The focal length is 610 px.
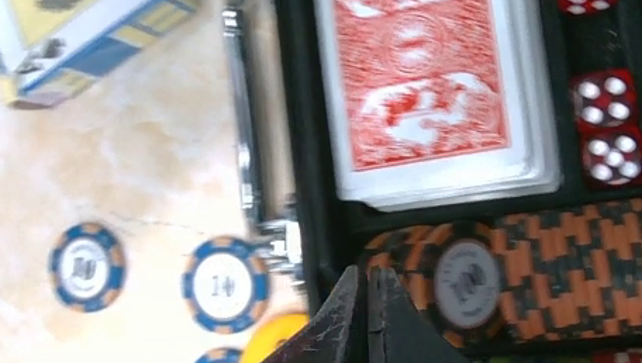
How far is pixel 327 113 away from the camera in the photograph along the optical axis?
208 millimetres

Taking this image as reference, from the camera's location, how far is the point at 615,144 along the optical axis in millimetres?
176

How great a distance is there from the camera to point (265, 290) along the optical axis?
0.821 ft

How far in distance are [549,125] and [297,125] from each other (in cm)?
8.1

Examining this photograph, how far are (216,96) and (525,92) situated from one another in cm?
13.4

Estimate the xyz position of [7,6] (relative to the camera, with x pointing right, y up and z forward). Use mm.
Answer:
(-137, 77, 285)

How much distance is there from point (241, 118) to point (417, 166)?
0.085m

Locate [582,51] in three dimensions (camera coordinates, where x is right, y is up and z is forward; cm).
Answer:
(8.8, 4.4, 19.8)

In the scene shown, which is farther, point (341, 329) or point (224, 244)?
point (224, 244)

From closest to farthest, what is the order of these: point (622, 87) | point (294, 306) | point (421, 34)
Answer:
point (622, 87), point (421, 34), point (294, 306)

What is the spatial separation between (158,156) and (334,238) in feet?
0.369

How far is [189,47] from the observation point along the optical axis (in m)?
0.272

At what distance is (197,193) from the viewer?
0.875ft

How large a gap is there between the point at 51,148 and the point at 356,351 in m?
0.243

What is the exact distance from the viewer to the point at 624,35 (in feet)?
0.606

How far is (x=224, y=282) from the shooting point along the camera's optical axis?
25.8 cm

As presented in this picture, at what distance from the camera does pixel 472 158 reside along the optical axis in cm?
19.0

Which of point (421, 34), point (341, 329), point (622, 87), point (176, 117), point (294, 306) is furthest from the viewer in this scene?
point (176, 117)

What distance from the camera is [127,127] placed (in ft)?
0.929

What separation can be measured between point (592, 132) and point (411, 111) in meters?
0.057

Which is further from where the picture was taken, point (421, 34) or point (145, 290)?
point (145, 290)

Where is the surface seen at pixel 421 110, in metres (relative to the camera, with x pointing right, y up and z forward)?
(0.033, 0.023, 0.197)

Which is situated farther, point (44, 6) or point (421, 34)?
point (44, 6)
